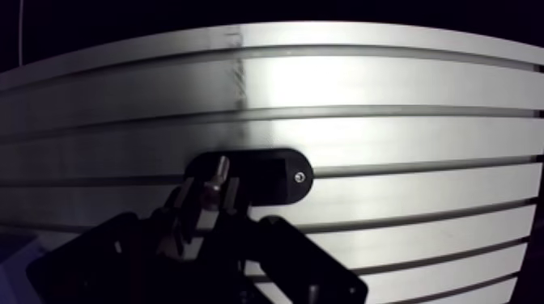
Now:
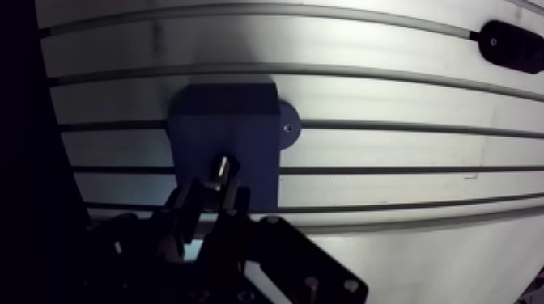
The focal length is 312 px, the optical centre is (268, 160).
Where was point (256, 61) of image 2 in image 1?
[25, 220]
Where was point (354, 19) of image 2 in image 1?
[68, 186]
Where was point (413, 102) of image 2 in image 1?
hidden
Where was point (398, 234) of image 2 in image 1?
out of view
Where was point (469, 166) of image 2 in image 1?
out of view
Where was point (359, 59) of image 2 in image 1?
[78, 219]
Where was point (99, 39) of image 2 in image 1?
out of view
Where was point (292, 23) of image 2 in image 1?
[34, 193]
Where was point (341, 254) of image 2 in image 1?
out of view
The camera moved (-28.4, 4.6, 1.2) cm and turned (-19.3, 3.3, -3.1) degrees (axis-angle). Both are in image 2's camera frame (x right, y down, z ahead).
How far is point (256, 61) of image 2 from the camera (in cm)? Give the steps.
In image 1: (25, 220)
Lens distortion: too large to triangulate
Estimated depth ≈ 24.6 cm
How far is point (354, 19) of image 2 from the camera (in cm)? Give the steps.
In image 1: (68, 186)
Lens distortion: too large to triangulate
Estimated depth ≈ 23.0 cm
